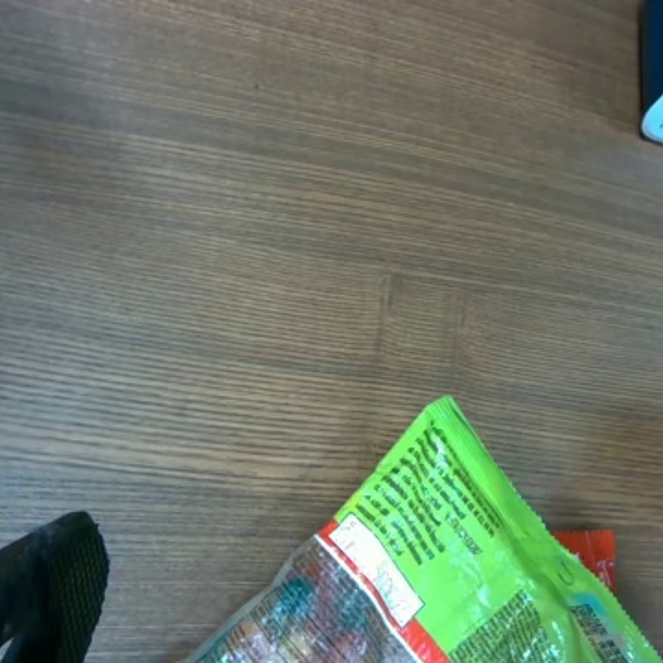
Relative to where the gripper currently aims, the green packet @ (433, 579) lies 11 millimeters right and 111 millimeters down.
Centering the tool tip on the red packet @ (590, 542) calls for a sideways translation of 84 millimeters right.
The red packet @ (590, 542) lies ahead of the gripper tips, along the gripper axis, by 131 millimeters.
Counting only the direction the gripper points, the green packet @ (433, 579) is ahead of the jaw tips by 92 millimeters.
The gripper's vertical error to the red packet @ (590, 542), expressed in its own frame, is 132 millimeters down.
